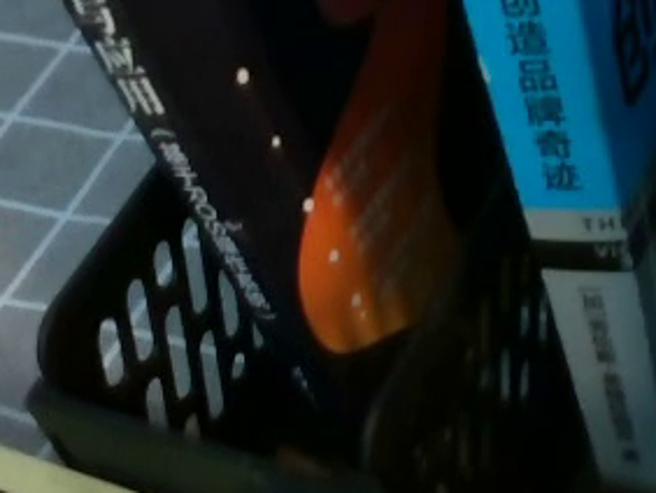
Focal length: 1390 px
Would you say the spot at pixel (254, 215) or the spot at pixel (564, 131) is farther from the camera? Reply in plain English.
Of the spot at pixel (254, 215) and the spot at pixel (564, 131), the more remote from the camera is the spot at pixel (254, 215).
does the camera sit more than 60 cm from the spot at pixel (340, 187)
no
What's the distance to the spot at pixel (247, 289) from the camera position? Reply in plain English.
The range from the camera to the spot at pixel (247, 289) is 32.6 cm.
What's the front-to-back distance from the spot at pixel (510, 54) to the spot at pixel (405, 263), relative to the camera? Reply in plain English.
The extra depth of the spot at pixel (405, 263) over the spot at pixel (510, 54) is 10.8 cm.
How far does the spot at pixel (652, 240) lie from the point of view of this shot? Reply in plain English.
The camera is separated from the spot at pixel (652, 240) by 27.5 cm.
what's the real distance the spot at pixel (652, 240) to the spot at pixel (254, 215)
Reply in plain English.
The 3D distance between the spot at pixel (652, 240) and the spot at pixel (254, 215) comes to 8.9 cm.
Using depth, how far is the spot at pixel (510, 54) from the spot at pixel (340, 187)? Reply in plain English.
The spot at pixel (340, 187) lies at a distance from the spot at pixel (510, 54) of about 9.1 cm.
